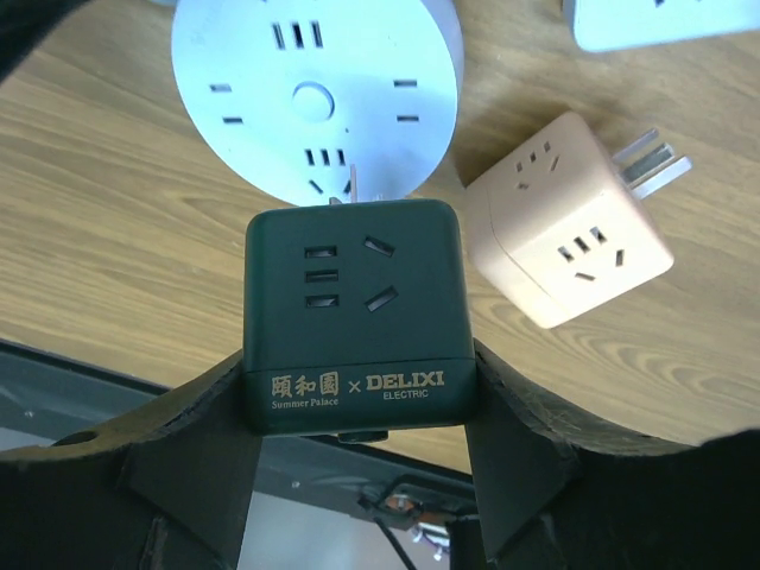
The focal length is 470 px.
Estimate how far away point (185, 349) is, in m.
0.326
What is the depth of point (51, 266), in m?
0.281
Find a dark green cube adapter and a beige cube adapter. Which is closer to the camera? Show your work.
Dark green cube adapter: pixel (358, 337), depth ≈ 11.0 cm
Beige cube adapter: pixel (563, 236), depth ≈ 16.5 cm
Depths: 11.0 < 16.5
Closer: dark green cube adapter
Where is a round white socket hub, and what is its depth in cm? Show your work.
Position in the image: (302, 89)
Opposite edges: (184, 102), (457, 102)
Size in pixels = 457 − 184 = 273 px
True size ≈ 9.6 cm
Distance = focal length × true size ÷ size in pixels = 470 × 9.6 ÷ 273 = 16.5 cm
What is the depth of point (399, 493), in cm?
45.7
